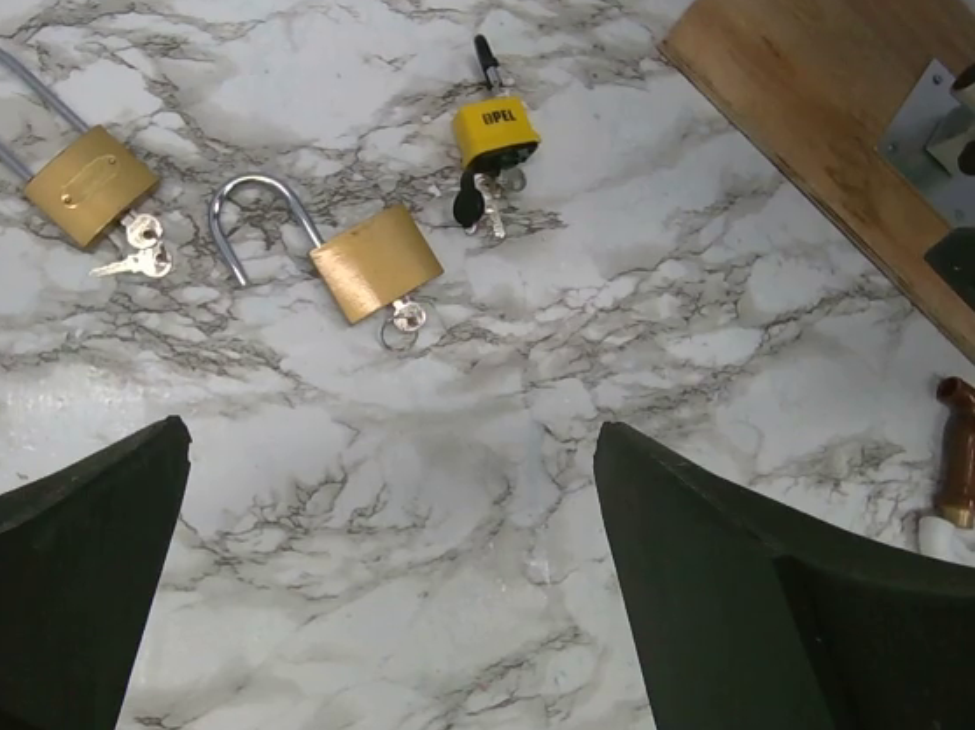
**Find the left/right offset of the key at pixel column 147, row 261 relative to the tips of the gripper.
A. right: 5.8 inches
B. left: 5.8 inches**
B

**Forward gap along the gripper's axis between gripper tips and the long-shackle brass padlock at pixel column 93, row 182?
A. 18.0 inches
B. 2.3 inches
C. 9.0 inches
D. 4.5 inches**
C

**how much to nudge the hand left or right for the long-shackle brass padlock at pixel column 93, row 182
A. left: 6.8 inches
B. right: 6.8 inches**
A

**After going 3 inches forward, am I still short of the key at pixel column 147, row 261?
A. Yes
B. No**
A

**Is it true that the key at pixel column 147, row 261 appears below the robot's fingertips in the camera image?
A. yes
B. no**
B

